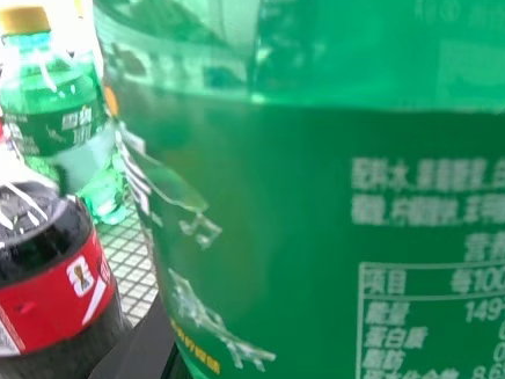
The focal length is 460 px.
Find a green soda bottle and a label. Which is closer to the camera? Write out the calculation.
Green soda bottle: at (58, 123), depth ≈ 30.1 cm
Label: at (20, 318), depth ≈ 17.6 cm
Comparison: 17.6 < 30.1
Closer to the camera: label
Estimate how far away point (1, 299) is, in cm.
17.1
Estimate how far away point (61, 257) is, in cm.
18.1
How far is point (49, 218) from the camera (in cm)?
17.8
